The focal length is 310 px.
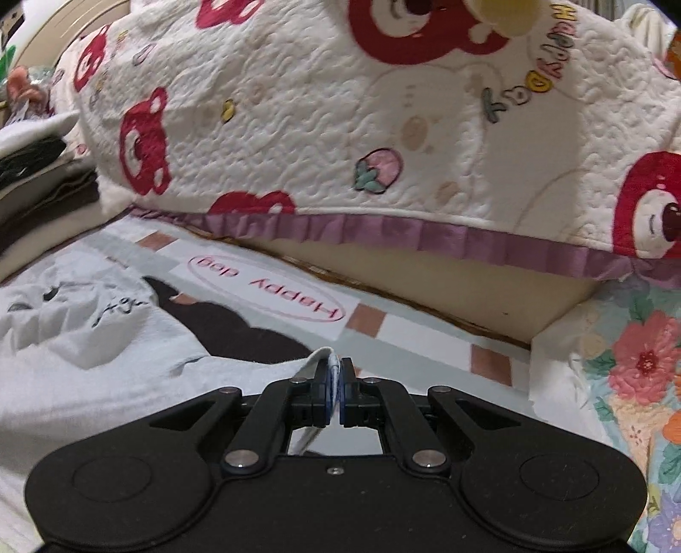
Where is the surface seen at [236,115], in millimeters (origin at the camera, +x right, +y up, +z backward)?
(-164, 304, -452)

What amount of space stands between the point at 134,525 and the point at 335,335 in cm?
37.3

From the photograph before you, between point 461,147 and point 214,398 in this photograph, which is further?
point 461,147

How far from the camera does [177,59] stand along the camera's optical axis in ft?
1.42

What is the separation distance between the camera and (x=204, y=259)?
1.647 feet

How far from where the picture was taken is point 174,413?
0.236 ft

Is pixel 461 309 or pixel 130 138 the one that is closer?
pixel 461 309

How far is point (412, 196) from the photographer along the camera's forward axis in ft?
1.34

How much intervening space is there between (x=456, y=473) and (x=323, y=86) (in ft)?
1.56

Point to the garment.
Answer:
(265, 374)

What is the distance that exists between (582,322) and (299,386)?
1.572ft

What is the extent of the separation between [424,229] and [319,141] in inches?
7.88

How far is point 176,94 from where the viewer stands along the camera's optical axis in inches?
18.20

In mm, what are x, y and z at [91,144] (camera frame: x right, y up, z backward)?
(-667, 416, -603)

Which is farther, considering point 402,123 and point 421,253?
point 421,253

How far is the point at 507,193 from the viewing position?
35.0cm

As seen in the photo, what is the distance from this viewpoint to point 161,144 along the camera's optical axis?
0.53 metres

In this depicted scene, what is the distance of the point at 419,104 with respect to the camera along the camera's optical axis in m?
0.35

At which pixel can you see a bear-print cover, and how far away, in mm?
[383,128], 385 mm
